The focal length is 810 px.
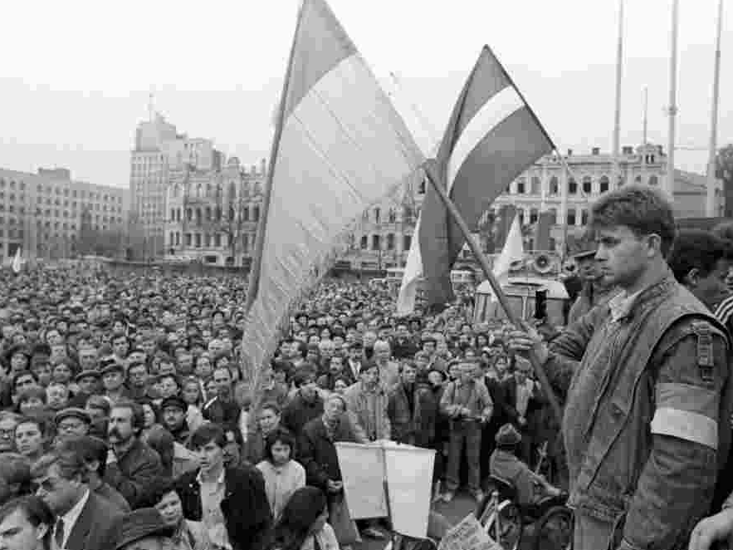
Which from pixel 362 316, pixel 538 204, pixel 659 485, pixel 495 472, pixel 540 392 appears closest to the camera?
pixel 659 485

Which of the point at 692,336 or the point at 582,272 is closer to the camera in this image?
the point at 692,336

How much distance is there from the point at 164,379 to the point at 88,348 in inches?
82.2

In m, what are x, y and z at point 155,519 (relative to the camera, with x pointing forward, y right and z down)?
(3.86, -1.00, 1.16)

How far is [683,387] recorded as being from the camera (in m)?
2.23

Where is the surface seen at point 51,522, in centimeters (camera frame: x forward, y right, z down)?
(373, -144, 113)

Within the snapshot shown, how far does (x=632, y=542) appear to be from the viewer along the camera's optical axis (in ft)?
7.26

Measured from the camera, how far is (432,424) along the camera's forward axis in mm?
9453

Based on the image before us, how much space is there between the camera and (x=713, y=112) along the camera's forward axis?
22564mm

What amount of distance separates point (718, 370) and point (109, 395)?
268 inches

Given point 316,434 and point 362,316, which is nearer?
point 316,434

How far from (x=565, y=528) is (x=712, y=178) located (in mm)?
17759

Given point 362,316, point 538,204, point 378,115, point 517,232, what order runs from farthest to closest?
1. point 538,204
2. point 362,316
3. point 517,232
4. point 378,115

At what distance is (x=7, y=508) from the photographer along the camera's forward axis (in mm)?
3642

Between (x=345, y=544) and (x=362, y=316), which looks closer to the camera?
(x=345, y=544)

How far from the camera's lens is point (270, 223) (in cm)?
497

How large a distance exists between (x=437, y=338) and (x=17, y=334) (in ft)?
21.4

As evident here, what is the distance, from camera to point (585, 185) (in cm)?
7738

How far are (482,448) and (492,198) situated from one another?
388 centimetres

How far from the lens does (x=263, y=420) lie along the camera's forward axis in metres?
6.36

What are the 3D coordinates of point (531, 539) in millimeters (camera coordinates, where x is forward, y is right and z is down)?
(6042, 1227, 1963)

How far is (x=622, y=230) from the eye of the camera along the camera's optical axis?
2568mm

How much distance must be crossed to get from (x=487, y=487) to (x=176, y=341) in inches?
272
